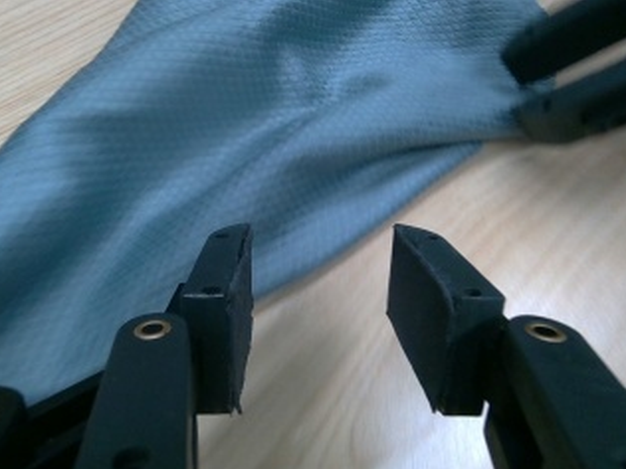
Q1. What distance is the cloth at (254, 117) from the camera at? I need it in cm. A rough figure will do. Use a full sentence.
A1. The range from the camera to the cloth at (254, 117) is 15 centimeters.

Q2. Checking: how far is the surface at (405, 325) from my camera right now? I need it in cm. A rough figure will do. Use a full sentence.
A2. The z-distance from the camera to the surface at (405, 325) is 9 centimeters.

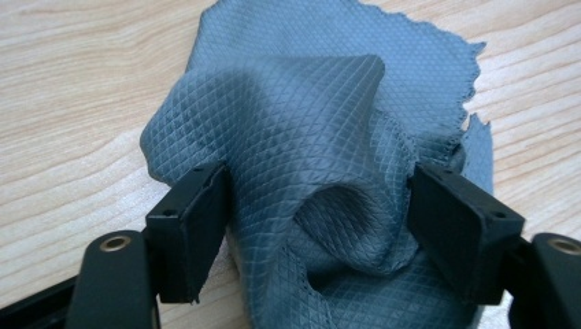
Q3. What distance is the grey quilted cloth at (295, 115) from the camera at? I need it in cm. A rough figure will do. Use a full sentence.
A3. The range from the camera to the grey quilted cloth at (295, 115) is 7 centimeters.

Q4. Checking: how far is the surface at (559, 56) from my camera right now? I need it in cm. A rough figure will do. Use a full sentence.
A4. The z-distance from the camera to the surface at (559, 56) is 14 centimeters.

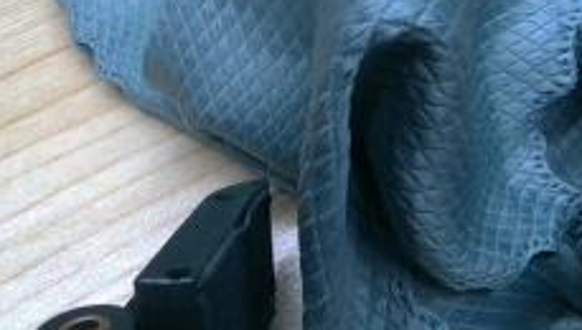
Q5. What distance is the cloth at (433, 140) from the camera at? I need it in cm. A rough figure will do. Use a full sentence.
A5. The range from the camera to the cloth at (433, 140) is 7 centimeters.

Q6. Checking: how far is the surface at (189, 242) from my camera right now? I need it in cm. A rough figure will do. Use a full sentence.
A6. The z-distance from the camera to the surface at (189, 242) is 7 centimeters.

